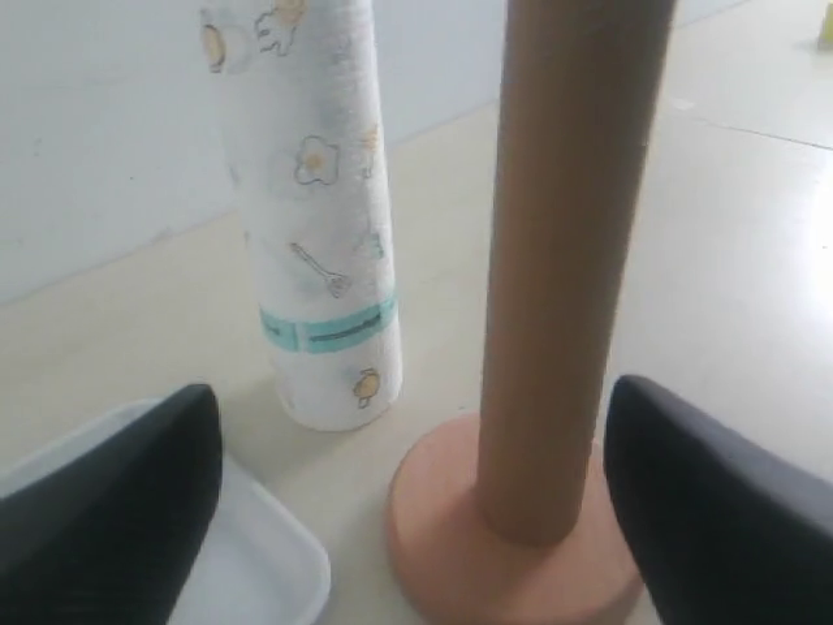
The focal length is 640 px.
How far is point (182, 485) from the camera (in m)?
0.094
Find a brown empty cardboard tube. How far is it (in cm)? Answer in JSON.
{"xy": [566, 259], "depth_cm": 21.7}
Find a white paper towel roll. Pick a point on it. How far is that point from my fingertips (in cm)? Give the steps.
Where the fingertips would meet: at (422, 454), depth ≈ 12.0 cm
White paper towel roll: at (327, 223), depth ≈ 31.9 cm
Ahead = object depth - fingertip depth = 31.9 - 12.0 = 19.9 cm
Right of the fingertips ≈ -4.5 cm
Down from the fingertips ≈ -6.2 cm
Total distance = √(ahead² + right² + down²) = √(19.9² + (-4.5)² + (-6.2)²) = 21.3 cm
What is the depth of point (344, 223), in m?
0.322
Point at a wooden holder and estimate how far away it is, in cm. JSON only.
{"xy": [495, 559], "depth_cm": 29.1}
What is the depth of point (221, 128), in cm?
31.1
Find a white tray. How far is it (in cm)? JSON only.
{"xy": [260, 573], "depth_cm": 31.1}
